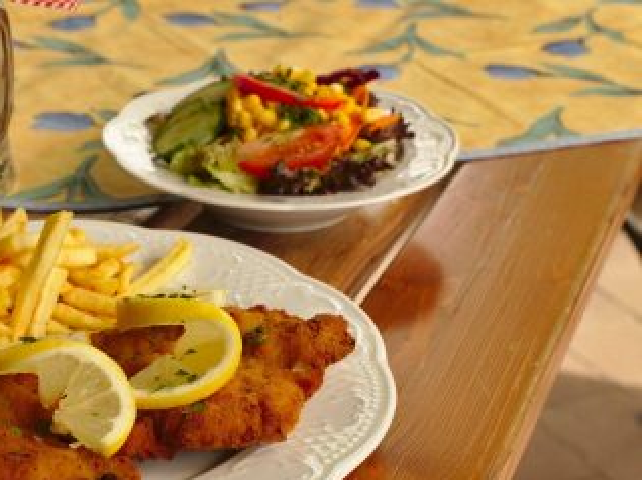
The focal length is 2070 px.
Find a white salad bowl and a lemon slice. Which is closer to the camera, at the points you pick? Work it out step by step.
White salad bowl: at (285, 210), depth ≈ 107.3 cm
Lemon slice: at (69, 388), depth ≈ 84.9 cm
Comparison: 84.9 < 107.3
Closer: lemon slice
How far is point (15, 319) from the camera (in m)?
0.931
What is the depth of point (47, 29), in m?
1.443
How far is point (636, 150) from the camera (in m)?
1.224
